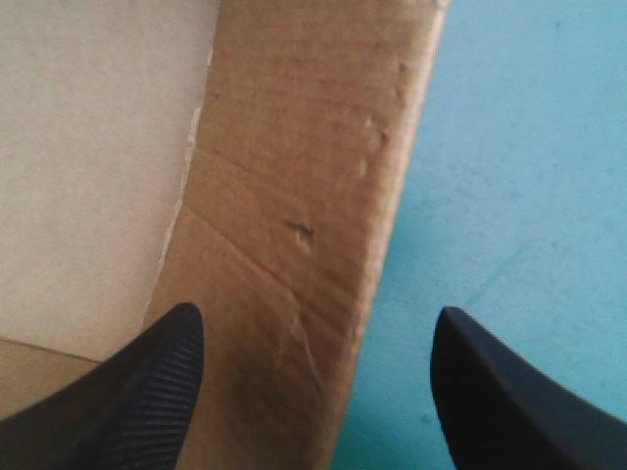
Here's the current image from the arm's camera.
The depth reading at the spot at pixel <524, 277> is twenty centimetres.
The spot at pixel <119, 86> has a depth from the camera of nineteen centimetres.
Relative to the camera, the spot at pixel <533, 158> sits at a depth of nineteen centimetres.
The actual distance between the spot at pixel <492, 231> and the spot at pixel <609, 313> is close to six centimetres.
